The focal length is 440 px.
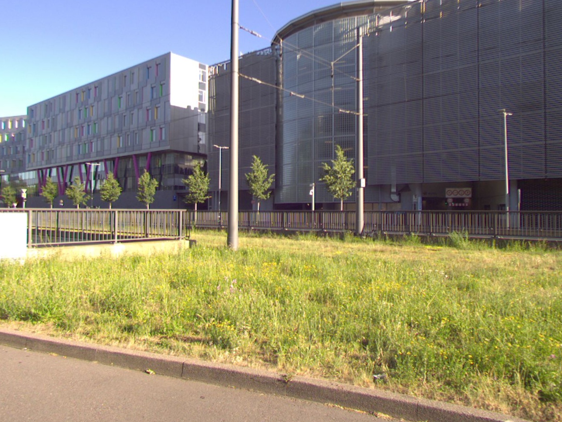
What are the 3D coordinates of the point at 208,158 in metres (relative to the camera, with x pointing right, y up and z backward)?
(-11.11, 7.71, -66.53)

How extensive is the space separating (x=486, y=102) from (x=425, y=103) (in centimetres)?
633

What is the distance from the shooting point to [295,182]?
2171 inches

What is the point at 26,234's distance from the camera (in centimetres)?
1056

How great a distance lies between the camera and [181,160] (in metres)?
77.6

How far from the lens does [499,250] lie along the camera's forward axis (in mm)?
15928

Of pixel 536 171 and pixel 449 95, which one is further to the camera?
pixel 449 95

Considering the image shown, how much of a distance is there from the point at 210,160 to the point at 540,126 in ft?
140

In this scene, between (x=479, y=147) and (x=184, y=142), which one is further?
(x=184, y=142)

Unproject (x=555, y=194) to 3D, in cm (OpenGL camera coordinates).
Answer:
(2904, 171, -4829)

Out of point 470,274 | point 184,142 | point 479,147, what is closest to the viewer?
point 470,274

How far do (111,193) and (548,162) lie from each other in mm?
54719

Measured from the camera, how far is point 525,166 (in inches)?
1580

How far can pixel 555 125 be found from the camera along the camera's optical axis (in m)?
38.7

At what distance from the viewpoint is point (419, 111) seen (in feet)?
151

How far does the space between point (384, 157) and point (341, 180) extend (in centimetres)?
1291

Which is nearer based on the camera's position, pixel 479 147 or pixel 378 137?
pixel 479 147

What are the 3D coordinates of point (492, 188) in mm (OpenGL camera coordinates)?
(22689, 2390, -48679)

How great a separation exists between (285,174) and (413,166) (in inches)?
668

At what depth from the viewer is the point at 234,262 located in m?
10.9

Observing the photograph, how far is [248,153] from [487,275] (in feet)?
177

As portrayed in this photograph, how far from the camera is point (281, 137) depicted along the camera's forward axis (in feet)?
189

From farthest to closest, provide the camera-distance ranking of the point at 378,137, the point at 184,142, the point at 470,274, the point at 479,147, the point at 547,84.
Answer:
1. the point at 184,142
2. the point at 378,137
3. the point at 479,147
4. the point at 547,84
5. the point at 470,274
